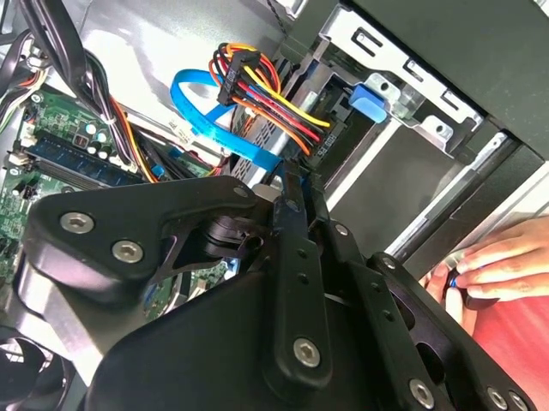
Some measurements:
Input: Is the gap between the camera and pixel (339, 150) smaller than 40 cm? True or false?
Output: true
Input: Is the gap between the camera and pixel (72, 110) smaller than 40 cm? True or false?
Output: true
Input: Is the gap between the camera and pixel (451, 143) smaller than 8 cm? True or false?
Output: false
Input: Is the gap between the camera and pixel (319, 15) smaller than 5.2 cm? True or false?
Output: false
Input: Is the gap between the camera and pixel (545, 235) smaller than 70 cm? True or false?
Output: true
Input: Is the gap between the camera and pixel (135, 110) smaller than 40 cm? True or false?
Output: true
